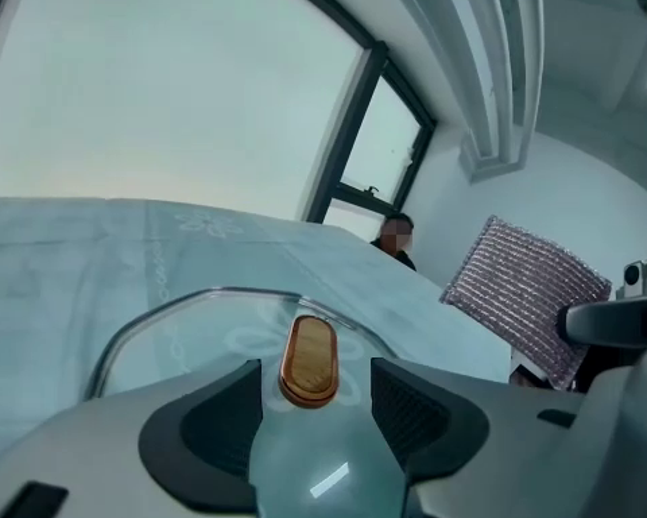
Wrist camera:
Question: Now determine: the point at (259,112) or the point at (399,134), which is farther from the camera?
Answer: the point at (399,134)

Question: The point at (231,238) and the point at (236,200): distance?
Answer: approximately 59.3 cm

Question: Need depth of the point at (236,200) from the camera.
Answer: approximately 90.7 cm

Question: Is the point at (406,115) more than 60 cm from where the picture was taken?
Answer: yes

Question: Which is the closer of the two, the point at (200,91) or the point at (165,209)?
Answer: the point at (165,209)

